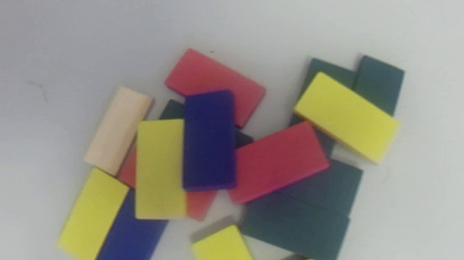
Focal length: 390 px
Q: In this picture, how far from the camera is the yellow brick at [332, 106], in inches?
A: 6.1
